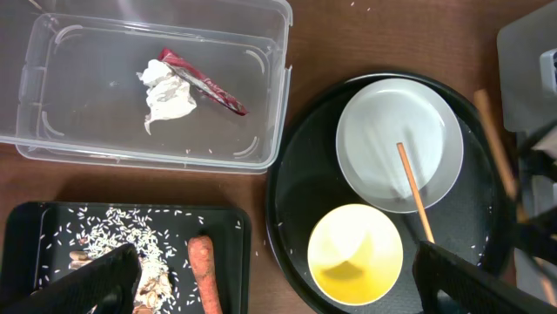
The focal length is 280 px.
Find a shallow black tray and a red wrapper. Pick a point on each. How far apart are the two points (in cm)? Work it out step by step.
Shallow black tray: at (37, 218), depth ≈ 33.8 cm
Red wrapper: at (180, 66), depth ≈ 35.4 cm
Difference in the image plane ≈ 25.2 cm
Depth difference = 35.4 − 33.8 = 1.6 cm
Distance = √(difference in the image plane² + depth difference²) = √(25.2² + 1.6²) = 25.3 cm
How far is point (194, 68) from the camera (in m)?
0.363
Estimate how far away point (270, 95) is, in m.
0.394
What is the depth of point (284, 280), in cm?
37.5
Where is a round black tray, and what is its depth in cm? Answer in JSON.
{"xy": [308, 188], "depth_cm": 38.9}
